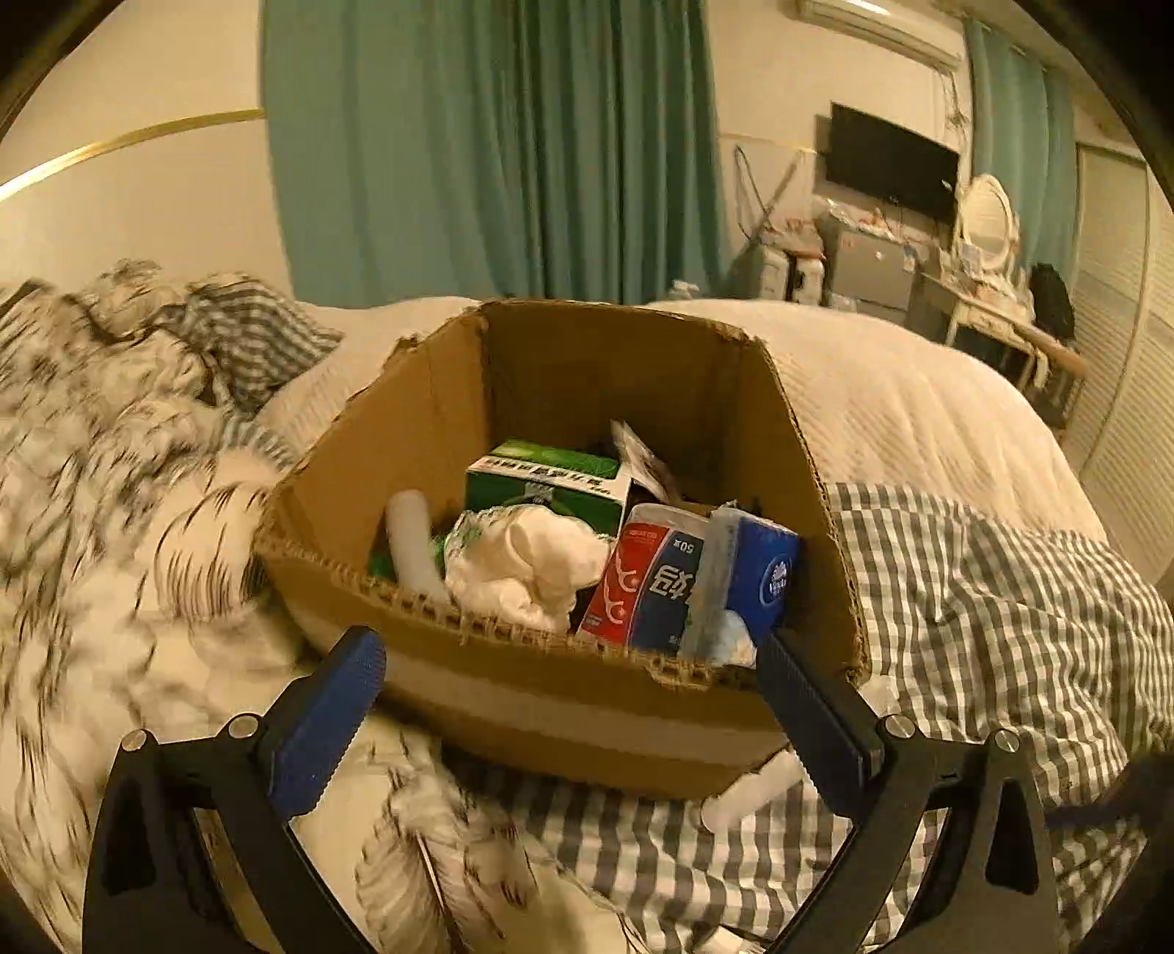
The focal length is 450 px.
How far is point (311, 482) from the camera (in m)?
0.182
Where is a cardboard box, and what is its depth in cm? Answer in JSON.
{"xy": [544, 372], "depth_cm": 35.7}
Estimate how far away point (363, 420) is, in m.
0.218
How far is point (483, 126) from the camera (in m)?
1.358
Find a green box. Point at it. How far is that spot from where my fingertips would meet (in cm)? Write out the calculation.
Where the fingertips would meet: pixel (568, 621), depth: about 13.1 cm
Green box: pixel (577, 485), depth: about 24.4 cm
Forward = object depth - fingertip depth = 24.4 - 13.1 = 11.3 cm
Right of the fingertips: about 0.5 cm
Down from the fingertips: about -4.5 cm
Total distance = sqrt(forward^2 + right^2 + down^2) = sqrt(11.3^2 + 0.5^2 + (-4.5)^2) = 12.2 cm
